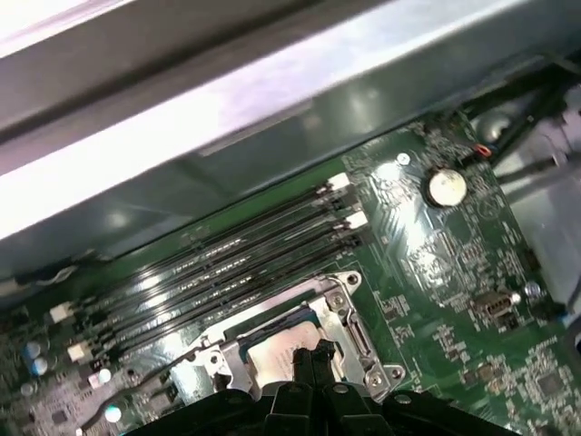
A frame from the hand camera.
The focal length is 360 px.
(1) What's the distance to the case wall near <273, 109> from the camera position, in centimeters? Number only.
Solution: 8.0
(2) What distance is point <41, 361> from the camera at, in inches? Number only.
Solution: 7.1
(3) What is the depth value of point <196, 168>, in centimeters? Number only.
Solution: 9.7
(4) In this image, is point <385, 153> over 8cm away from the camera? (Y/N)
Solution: Y
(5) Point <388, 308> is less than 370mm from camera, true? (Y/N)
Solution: Y
